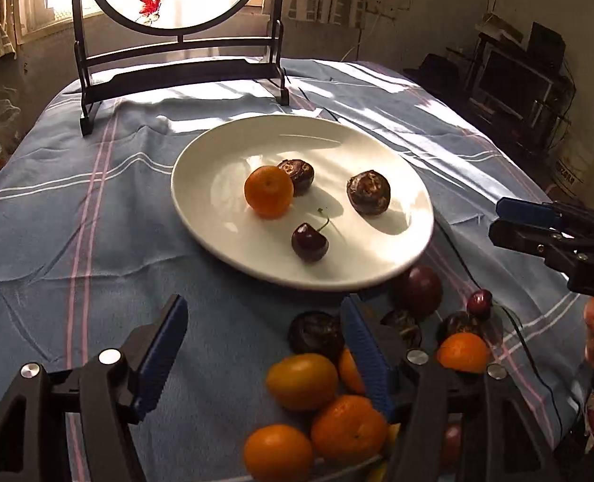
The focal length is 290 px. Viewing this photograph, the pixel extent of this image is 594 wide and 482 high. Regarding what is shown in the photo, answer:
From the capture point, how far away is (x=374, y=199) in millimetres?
280

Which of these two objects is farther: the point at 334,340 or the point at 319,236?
the point at 319,236

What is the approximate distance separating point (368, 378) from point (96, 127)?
0.485m

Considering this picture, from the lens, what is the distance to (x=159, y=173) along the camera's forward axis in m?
0.280

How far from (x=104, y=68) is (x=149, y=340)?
3.372ft

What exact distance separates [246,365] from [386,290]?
0.128m

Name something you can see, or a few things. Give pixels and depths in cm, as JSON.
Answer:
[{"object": "small orange mandarin", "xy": [269, 191], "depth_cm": 24.5}, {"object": "wrinkled dark brown round fruit", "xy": [368, 192], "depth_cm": 28.0}, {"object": "dark stemmed cherry", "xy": [309, 242], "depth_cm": 22.3}, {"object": "blue striped cloth", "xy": [45, 248], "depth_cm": 19.5}, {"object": "wide white ceramic plate", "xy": [215, 220], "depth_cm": 24.2}]

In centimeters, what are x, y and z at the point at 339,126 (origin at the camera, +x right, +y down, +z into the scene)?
(5.8, -14.8, 35.5)

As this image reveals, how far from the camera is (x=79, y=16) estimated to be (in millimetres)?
244

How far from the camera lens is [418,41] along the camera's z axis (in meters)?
1.178

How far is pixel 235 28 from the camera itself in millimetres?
916

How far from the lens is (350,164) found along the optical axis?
34.0cm

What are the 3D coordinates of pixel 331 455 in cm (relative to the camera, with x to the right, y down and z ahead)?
(2.2, 11.7, 12.7)

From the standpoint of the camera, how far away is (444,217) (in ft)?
1.045

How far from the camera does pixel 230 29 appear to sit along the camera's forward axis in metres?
0.913

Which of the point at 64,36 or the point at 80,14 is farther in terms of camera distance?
the point at 64,36

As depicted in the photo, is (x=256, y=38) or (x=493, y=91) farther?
(x=493, y=91)

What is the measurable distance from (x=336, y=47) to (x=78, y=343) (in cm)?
134.7
